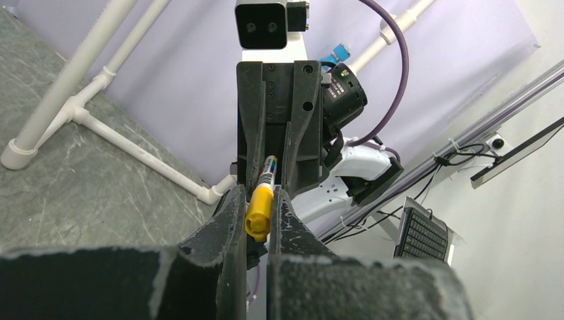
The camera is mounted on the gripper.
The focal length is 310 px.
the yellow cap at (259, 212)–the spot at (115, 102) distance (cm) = 85.9
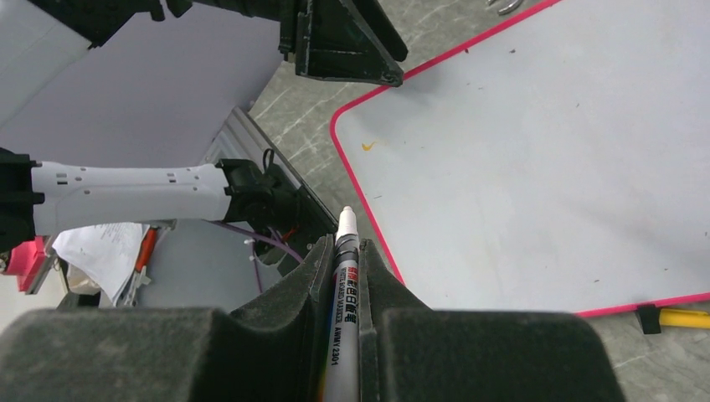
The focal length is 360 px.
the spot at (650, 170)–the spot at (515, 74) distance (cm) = 13.4
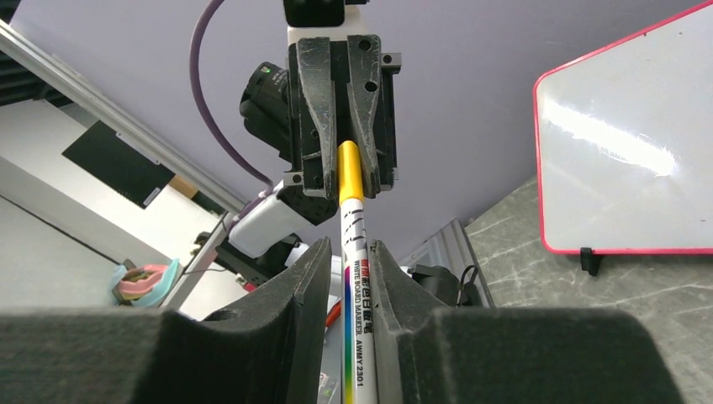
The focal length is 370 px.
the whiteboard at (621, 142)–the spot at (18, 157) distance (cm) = 380.3
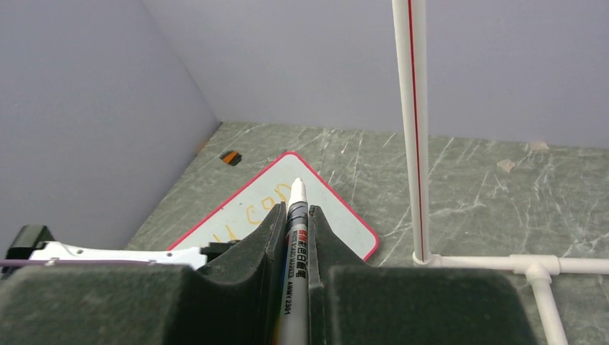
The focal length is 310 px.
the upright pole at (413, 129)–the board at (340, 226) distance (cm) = 35.3
